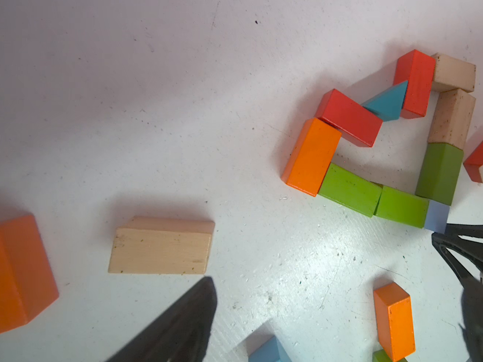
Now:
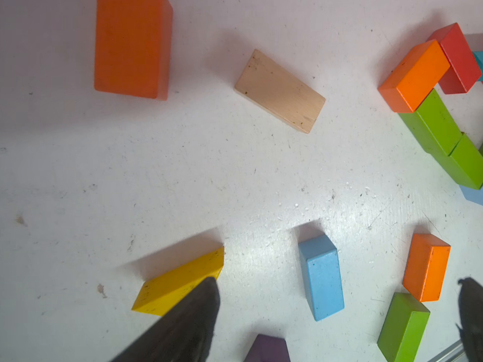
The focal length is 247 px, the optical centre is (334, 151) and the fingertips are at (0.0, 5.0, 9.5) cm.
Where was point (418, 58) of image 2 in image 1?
[302, 143]
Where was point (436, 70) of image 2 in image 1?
[327, 144]
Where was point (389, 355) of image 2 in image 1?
out of view
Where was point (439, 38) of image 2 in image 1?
[319, 113]
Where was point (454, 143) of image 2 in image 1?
[375, 200]
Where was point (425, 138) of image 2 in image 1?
[344, 206]
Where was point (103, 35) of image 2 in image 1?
out of view
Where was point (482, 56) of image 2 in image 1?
[376, 104]
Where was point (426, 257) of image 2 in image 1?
[387, 318]
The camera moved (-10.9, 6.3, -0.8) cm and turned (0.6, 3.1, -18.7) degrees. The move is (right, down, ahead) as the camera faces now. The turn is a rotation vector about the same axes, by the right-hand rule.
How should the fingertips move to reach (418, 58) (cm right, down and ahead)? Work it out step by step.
Match in image 1: (302, 143)
Lens distortion: small
With the camera's turn undone = (302, 143) rotated by (-0.6, -3.1, 18.7) degrees = (292, 133)
Disparity in x = 292 - 418 = -126 px
Pixels from centre = 292 - 334 = -42 px
Depth = (focal length * move right - pixels from centre * move ahead) / disparity = (247 * (-10.9) - (-42) * (-0.8)) / (-126) = (-2692.3 - 33.6) / (-126) = -2725.9 / (-126) = 21.6 cm
Right of the camera ≈ 7.3 cm
Down from the camera ≈ -7.7 cm
From the fingertips = (right, down, depth) - fingertips = (7.3, -7.7, 21.6) - (0.0, 5.0, 9.5) = (7.3, -12.7, 12.1) cm
Is that point where the fingertips would close? no
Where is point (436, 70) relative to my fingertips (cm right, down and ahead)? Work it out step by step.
Match in image 1: (327, 144)
Lens distortion: small
With the camera's turn undone = (327, 144) rotated by (-0.6, -3.1, 18.7) degrees = (316, 142)
Disparity in x = 316 - 436 = -120 px
Pixels from centre = 316 - 334 = -18 px
Depth = (focal length * move right - pixels from centre * move ahead) / disparity = (247 * (-10.9) - (-18) * (-0.8)) / (-120) = (-2692.3 - 14.4) / (-120) = -2706.7 / (-120) = 22.6 cm
Right of the camera ≈ 9.2 cm
Down from the camera ≈ -6.9 cm
From the fingertips = (right, down, depth) - fingertips = (9.2, -6.9, 22.6) - (0.0, 5.0, 9.5) = (9.2, -11.9, 13.1) cm
Is that point where the fingertips would close? no
